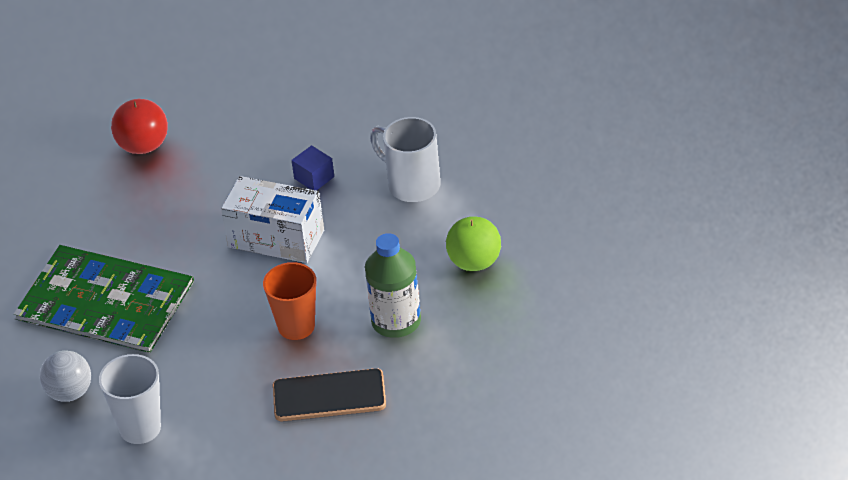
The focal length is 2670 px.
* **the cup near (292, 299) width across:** 6 cm
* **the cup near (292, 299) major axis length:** 10 cm
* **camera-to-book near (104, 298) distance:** 361 cm
